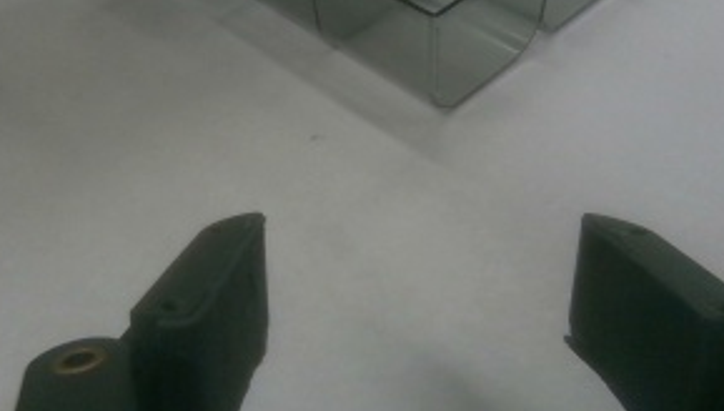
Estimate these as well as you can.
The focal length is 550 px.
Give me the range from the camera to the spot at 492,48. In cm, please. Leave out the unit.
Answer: 19.6
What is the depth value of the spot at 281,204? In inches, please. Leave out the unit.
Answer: 7.1
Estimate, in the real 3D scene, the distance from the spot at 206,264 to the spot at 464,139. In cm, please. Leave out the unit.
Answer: 12.9
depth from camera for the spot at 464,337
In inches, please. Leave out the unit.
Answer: 5.8
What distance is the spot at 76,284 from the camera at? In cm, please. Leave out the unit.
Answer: 16.9
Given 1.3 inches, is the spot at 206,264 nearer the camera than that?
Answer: No.
